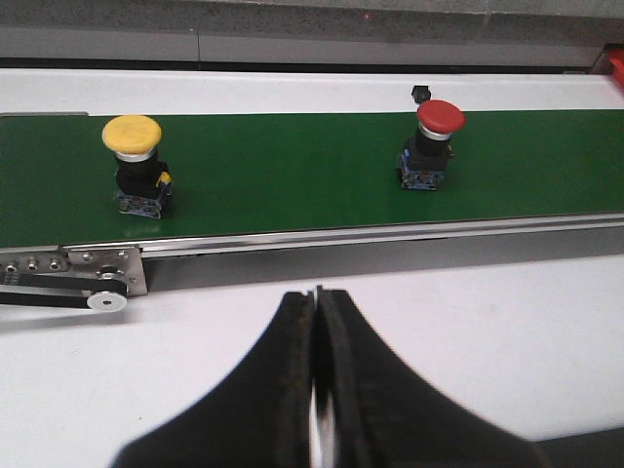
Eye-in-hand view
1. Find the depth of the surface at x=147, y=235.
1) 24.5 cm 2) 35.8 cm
2
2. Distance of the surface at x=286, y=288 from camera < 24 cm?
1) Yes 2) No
2
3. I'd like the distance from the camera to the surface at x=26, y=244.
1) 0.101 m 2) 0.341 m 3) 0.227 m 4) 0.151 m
2
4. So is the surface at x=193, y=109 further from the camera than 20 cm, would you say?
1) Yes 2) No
1
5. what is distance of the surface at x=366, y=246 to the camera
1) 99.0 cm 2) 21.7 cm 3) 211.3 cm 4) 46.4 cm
4
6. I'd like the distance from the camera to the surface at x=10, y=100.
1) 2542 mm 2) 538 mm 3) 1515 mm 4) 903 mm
2
